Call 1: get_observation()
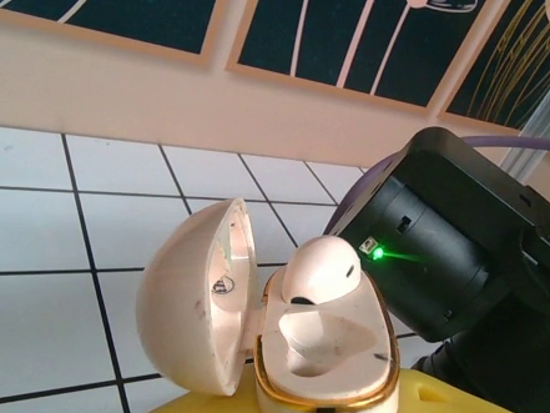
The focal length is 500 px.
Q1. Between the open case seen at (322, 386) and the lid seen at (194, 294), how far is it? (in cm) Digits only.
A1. 2.1

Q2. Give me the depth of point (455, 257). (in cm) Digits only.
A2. 17.3

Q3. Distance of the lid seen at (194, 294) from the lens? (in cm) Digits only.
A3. 6.5

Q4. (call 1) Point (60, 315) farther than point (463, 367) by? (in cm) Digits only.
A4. 14.6

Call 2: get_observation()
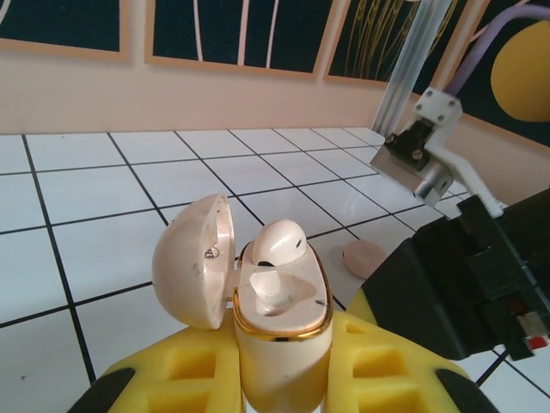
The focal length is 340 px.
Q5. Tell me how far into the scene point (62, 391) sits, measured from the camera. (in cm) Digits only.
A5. 19.7

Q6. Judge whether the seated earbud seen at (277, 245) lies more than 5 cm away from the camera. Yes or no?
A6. Yes

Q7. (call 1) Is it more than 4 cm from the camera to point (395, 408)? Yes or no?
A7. Yes

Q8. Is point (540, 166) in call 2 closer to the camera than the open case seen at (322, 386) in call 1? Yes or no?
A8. No

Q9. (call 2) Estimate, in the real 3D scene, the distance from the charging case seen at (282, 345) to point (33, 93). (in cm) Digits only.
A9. 48.5

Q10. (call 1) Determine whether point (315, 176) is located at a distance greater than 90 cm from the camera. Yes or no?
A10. No

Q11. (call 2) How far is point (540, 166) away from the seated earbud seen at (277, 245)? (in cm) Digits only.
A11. 73.6

